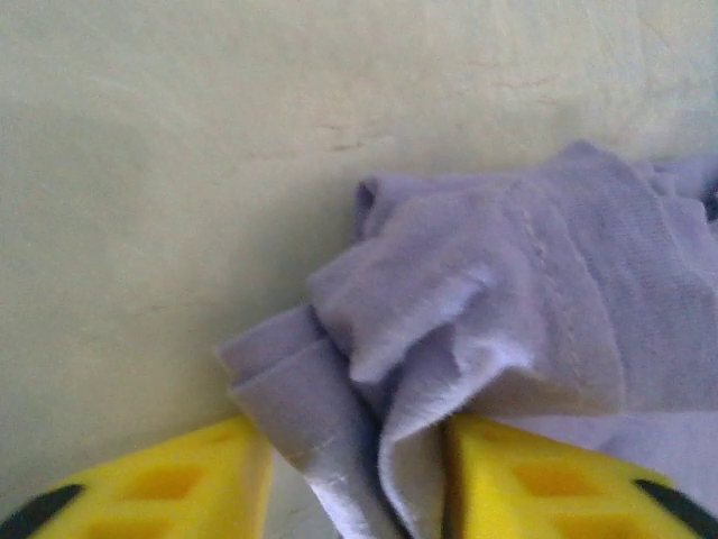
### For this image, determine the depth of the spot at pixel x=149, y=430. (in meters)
Maybe 0.080 m.

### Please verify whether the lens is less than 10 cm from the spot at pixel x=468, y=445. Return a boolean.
true

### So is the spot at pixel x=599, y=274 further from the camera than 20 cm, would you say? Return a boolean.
false

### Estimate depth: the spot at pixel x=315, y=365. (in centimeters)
Maybe 7.9 cm.

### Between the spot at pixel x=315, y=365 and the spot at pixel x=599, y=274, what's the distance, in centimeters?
Roughly 6.7 cm.

